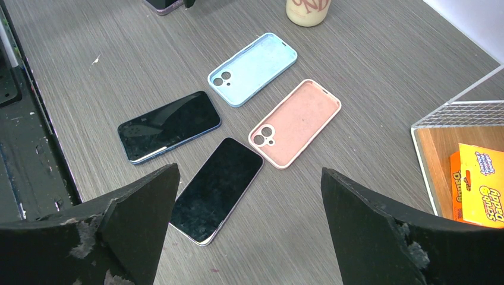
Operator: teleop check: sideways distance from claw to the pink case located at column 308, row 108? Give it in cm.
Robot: Right: 9.0 cm
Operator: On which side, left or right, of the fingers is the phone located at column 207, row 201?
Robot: Left
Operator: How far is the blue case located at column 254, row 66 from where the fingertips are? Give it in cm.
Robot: ~32.3 cm
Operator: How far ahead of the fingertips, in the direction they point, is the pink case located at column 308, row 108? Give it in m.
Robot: ~0.222 m
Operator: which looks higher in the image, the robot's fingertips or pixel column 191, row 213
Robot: The robot's fingertips
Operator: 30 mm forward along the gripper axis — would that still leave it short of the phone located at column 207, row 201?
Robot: Yes
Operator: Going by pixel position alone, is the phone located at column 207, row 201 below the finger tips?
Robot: Yes
